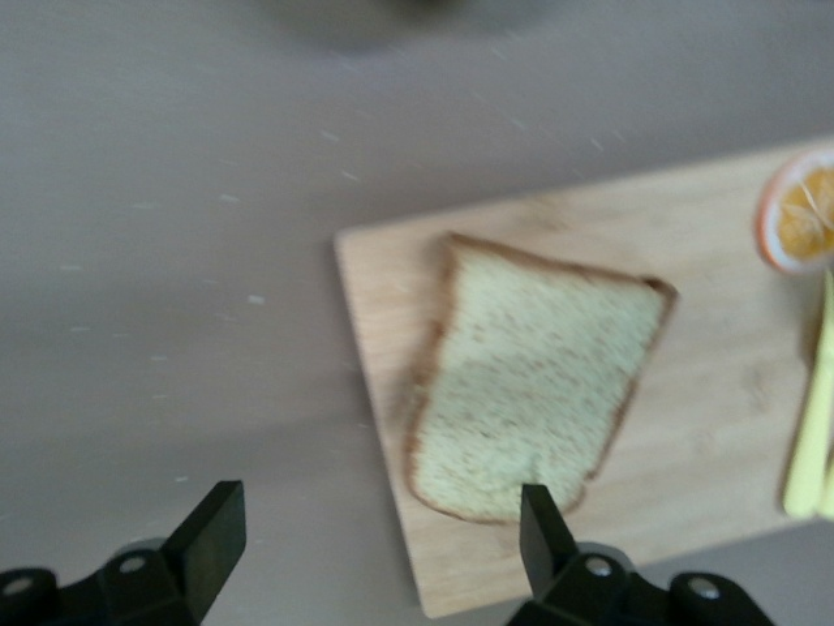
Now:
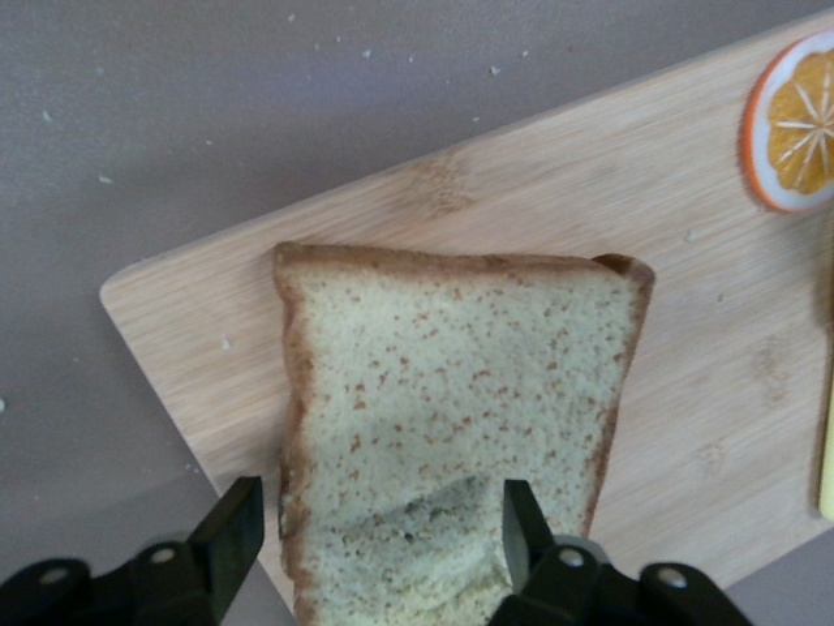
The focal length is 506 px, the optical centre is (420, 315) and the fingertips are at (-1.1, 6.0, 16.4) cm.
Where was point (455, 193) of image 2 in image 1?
[556, 219]
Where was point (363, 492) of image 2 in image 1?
[464, 396]
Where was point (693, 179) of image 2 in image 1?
[719, 237]
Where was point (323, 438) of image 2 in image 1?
[449, 355]
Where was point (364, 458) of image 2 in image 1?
[470, 373]
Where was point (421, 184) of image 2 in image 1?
[536, 209]
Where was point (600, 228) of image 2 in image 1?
[647, 258]
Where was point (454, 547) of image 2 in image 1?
[511, 450]
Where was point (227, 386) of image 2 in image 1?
[393, 314]
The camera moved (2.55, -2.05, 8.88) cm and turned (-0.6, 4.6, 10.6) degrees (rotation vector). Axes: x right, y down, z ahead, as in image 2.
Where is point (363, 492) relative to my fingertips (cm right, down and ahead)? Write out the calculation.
Match in image 1: (464, 396)
Lens distortion: small
With the camera's turn undone = (464, 396) rotated by (0.6, -4.6, -10.6) degrees = (437, 385)
Parallax in y = 385 - 492 = -107 px
Pixels from centre = 385 - 315 = 70 px
Depth = (focal length * move down - pixels from centre * move ahead) / parallax = (506 * (-2.05) - 70 * 8.88) / (-107) = (-1037.3 - 621.6) / (-107) = -1658.9 / (-107) = 15.5 cm
Right of the camera = (x - centre x) * depth / focal length = (363 - 420) * 15.5 / 506 = -1.7 cm
Down from the camera = (y - centre y) * depth / focal length = (492 - 315) * 15.5 / 506 = 5.4 cm
From the fingertips = (right, down, depth) - fingertips = (-1.7, 5.4, 15.5) - (-1.1, 6.0, 16.4) = (-0.6, -0.6, -0.9) cm
If I closed now, would that point be between the fingertips? yes
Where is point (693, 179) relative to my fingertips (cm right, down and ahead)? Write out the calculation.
Match in image 1: (719, 237)
Lens distortion: small
With the camera's turn undone = (719, 237) rotated by (0.6, -4.6, -10.6) degrees = (649, 187)
Parallax in x = 649 - 693 = -44 px
Pixels from centre = 649 - 420 = 229 px
Depth = (focal length * move right - pixels from centre * move ahead) / parallax = (506 * 2.55 - 229 * 8.88) / (-44) = (1290.3 - 2033.52) / (-44) = -743.22 / (-44) = 16.9 cm
Right of the camera: about 9.3 cm
Down from the camera: about -4.6 cm
From the fingertips = (right, down, depth) - fingertips = (9.3, -4.6, 16.9) - (-1.1, 6.0, 16.4) = (10.4, -10.6, 0.5) cm
If I closed now, would that point be between the fingertips? no
